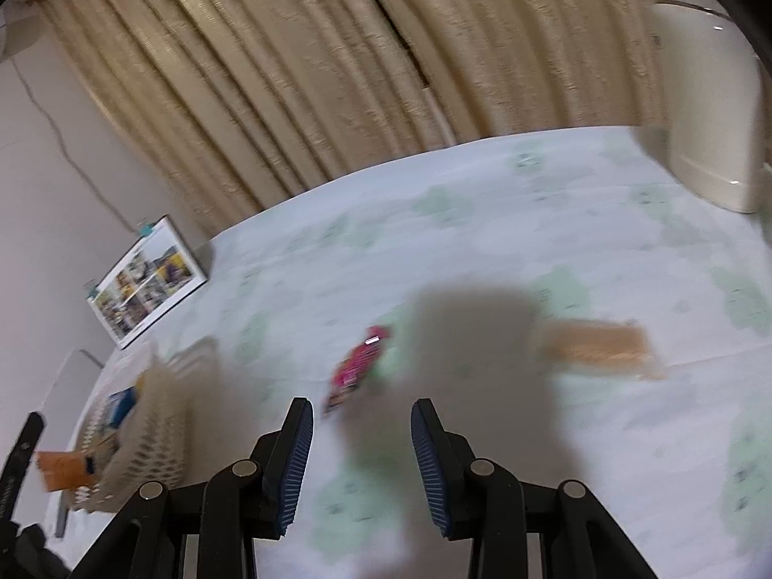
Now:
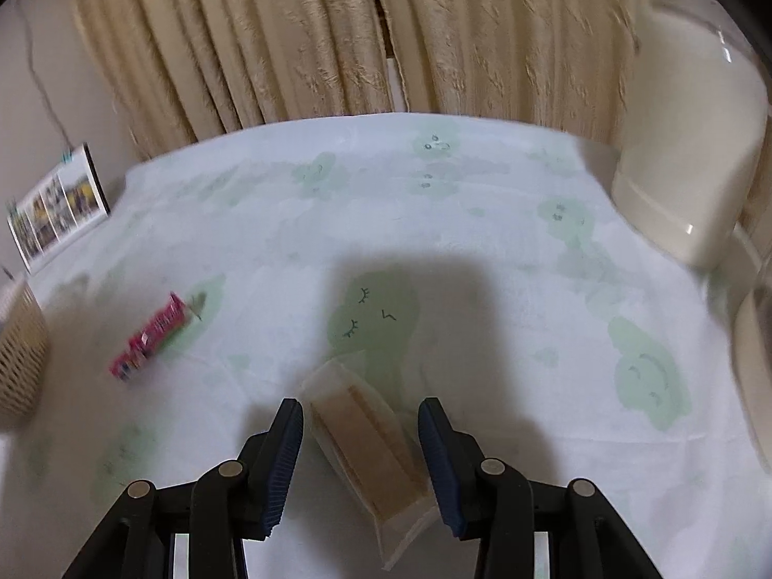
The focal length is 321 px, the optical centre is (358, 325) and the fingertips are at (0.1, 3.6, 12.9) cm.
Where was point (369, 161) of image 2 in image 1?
[478, 186]
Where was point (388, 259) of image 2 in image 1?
[548, 263]
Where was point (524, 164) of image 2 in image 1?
[601, 162]
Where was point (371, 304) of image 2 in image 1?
[554, 300]
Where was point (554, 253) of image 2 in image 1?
[657, 231]
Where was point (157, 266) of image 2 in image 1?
[311, 314]
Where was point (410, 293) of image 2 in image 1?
[578, 284]
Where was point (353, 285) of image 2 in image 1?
[532, 289]
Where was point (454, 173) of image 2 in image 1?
[556, 183]
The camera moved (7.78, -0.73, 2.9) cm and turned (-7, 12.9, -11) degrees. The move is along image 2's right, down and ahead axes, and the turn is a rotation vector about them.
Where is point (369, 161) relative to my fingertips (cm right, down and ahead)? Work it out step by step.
Match in image 1: (478, 186)
Lens distortion: too large to triangulate
Depth ≈ 27.0 cm
Right of the camera ≈ 1.0 cm
Down from the camera ≈ -15.2 cm
From the fingertips = (right, down, depth) − fingertips = (1.0, -15.2, 27.0) − (0.1, 3.6, 12.9) = (0.9, -18.8, 14.1) cm
Between the fingers? no
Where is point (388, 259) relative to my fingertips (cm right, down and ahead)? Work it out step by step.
Match in image 1: (548, 263)
Lens distortion: too large to triangulate
Depth ≈ 18.5 cm
Right of the camera = (x − centre x) × depth ÷ focal length = (388 − 358) × 18.5 ÷ 321 = 1.7 cm
Down from the camera = (y − centre y) × depth ÷ focal length = (259 − 325) × 18.5 ÷ 321 = -3.8 cm
From the fingertips = (right, down, depth) − fingertips = (1.7, -3.8, 18.5) − (0.1, 3.6, 12.9) = (1.6, -7.4, 5.6) cm
Between the fingers? no
